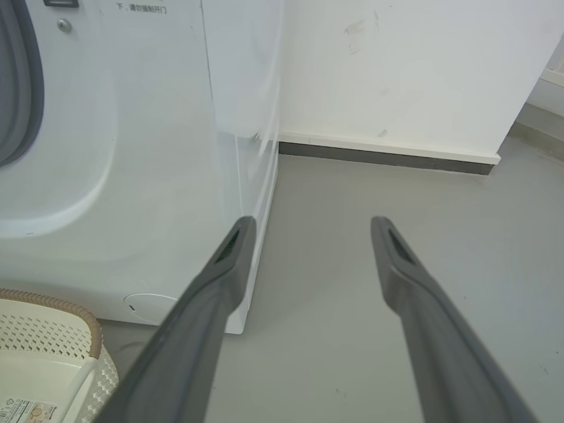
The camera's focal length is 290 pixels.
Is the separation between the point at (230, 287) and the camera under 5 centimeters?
no
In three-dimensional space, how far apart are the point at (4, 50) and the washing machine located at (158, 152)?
~12.9 centimeters
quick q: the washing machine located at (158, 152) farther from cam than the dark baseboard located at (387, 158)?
no
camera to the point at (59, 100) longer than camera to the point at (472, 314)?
no
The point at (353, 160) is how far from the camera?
~91.0 centimeters
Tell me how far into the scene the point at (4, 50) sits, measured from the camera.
~22.0 centimeters
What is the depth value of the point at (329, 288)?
~57.7 centimeters
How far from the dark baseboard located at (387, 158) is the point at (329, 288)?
~50.9 centimeters
